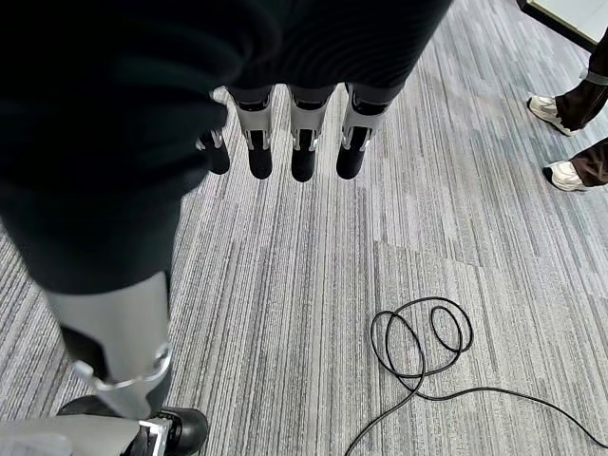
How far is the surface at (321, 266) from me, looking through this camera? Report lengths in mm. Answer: It's roughly 642 mm from the lens.
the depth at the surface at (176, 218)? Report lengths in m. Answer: The depth is 0.063 m.
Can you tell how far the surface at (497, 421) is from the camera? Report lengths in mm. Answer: 613 mm.
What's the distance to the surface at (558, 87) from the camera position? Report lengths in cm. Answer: Around 151.5 cm.
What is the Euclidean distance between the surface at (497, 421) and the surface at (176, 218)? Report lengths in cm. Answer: About 80.4 cm.
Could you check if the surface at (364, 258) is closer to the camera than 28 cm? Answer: no
